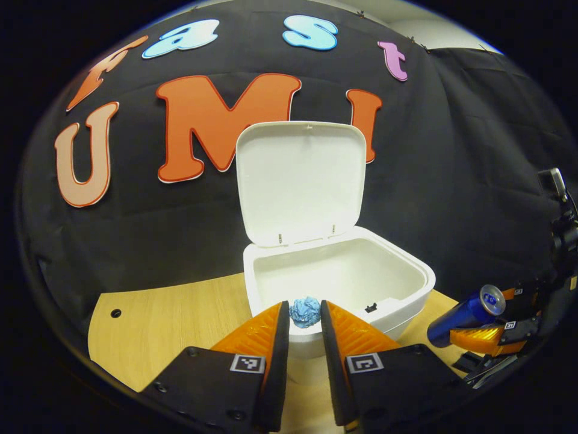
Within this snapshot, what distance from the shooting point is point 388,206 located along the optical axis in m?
0.672

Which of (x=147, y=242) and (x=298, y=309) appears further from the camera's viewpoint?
(x=147, y=242)

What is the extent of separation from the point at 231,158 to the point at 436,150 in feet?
2.099

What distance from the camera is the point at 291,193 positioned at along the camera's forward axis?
0.279 meters

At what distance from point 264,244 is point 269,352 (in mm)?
235

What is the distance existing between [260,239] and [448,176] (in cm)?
60.7

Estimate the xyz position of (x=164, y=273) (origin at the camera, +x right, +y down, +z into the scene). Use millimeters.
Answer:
(-418, 209, 512)

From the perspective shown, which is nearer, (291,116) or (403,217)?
(291,116)

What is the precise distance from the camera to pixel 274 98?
1.322 feet

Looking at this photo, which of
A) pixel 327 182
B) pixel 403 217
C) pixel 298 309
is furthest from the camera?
pixel 403 217

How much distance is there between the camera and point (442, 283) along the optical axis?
47.8 centimetres

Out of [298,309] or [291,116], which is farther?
[291,116]

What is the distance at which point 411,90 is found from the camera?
44.8cm

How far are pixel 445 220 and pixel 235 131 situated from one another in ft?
2.296

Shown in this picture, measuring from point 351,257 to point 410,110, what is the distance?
0.632 metres

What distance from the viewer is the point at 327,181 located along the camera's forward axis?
0.281 meters

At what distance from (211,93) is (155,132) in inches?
6.61

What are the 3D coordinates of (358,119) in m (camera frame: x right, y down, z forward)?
(0.219, -0.363, 0.514)

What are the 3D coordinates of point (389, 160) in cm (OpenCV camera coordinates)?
(37.2, -24.5, 61.6)

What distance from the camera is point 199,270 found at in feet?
1.847

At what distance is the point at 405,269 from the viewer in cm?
22.4

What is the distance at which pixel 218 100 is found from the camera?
35.6 centimetres

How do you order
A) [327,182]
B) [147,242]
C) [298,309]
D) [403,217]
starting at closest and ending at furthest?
[298,309] < [327,182] < [147,242] < [403,217]
